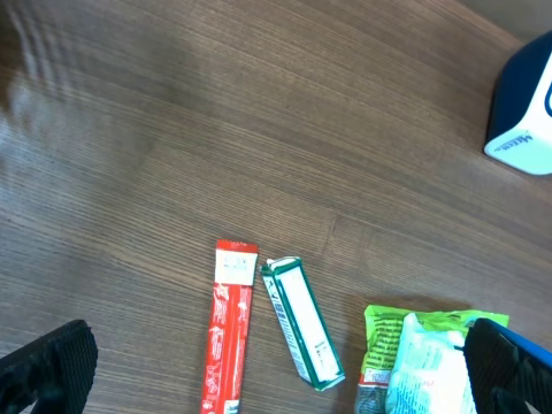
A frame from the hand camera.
[request] Length of the straight line joining point 309,372 and point 59,144? In cm, please.
[reply] 24.8
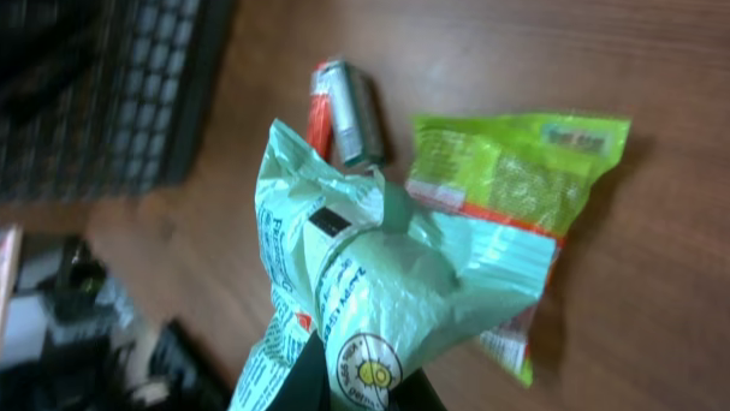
[request] Length of the straight line joining point 53,301 and point 46,152? In cm, please.
[reply] 215.1
